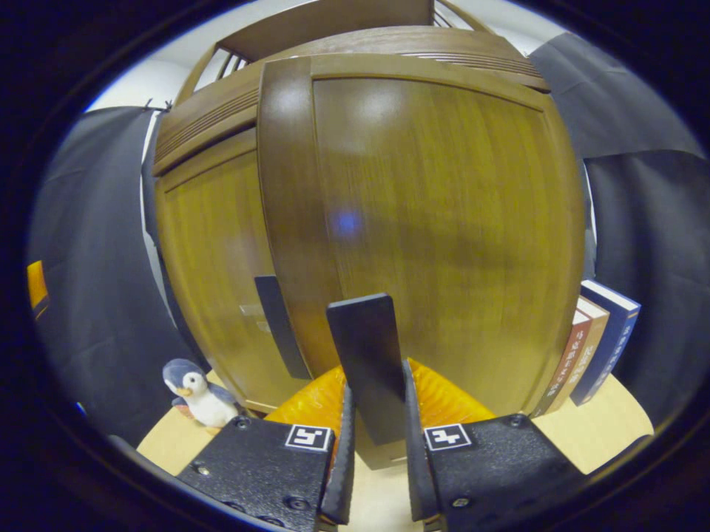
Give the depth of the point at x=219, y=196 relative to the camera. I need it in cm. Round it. The camera is 24 cm from the point at x=219, y=196.
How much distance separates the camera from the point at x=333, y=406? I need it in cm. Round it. About 9 cm from the camera.
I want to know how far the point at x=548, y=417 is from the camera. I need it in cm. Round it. Around 26 cm.
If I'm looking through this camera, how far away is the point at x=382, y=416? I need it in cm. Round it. The camera is 11 cm from the point at x=382, y=416.
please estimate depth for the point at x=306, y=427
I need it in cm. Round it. Approximately 7 cm.
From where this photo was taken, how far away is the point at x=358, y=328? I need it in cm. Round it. Roughly 11 cm from the viewpoint.
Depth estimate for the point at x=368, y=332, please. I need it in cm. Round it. Depth: 11 cm.
